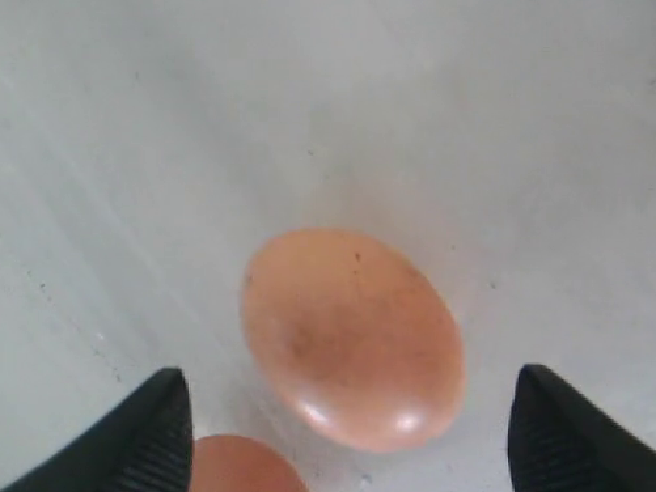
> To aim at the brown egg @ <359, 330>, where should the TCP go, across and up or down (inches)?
Right: 0.1in, up: 0.3in
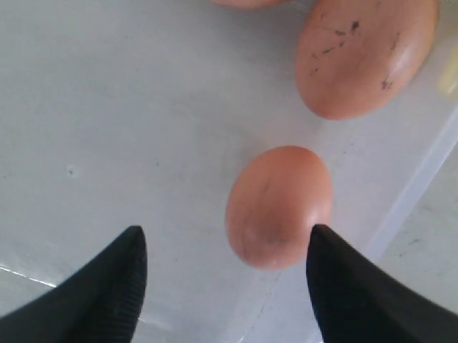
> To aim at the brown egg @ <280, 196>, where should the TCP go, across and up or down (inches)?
Right: 0.8in, up: 0.5in
